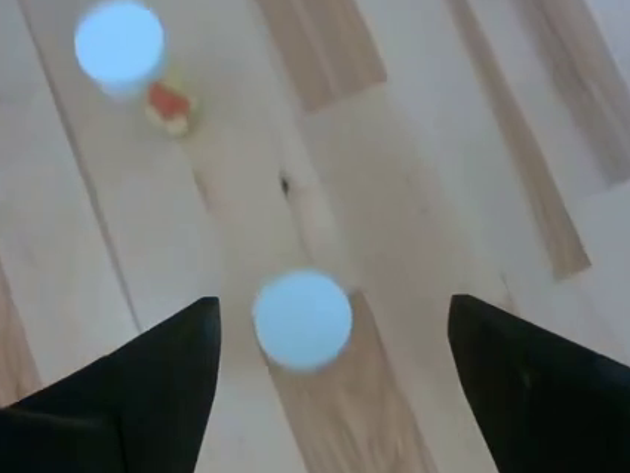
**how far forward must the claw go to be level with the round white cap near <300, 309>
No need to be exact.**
2 centimetres

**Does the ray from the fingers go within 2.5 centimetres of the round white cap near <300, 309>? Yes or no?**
Yes

